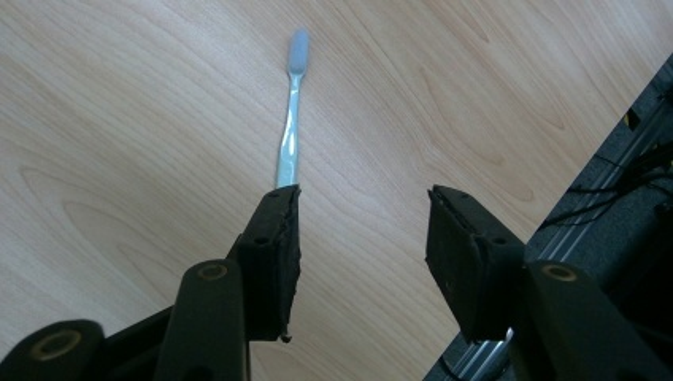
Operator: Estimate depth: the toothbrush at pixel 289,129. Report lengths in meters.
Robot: 0.236 m
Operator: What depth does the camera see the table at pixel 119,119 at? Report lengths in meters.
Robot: 0.212 m
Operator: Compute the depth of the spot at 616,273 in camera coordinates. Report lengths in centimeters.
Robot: 121.6 cm
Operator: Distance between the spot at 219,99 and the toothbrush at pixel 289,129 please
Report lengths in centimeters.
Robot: 4.9 cm
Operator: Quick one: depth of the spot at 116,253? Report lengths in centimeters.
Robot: 21.6 cm
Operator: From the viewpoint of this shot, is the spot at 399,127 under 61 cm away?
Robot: Yes
